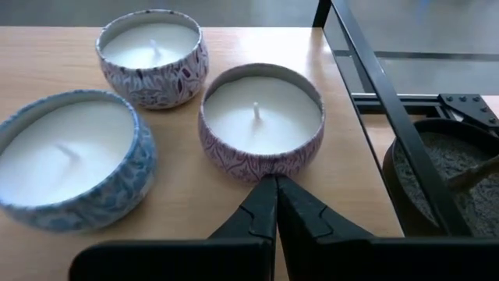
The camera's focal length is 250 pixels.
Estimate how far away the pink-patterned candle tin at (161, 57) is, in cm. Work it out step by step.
Physical size ≈ 5.5 cm
Edge pixels: (104, 73), (205, 45)
Size in pixels = √((205 − 104)² + (73 − 45)²) = 105 px
Depth = focal length × physical size / size in pixels = 250 × 5.5 / 105 = 13.1 cm
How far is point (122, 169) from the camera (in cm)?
9.3
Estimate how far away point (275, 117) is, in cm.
12.3
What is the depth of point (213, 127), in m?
0.12
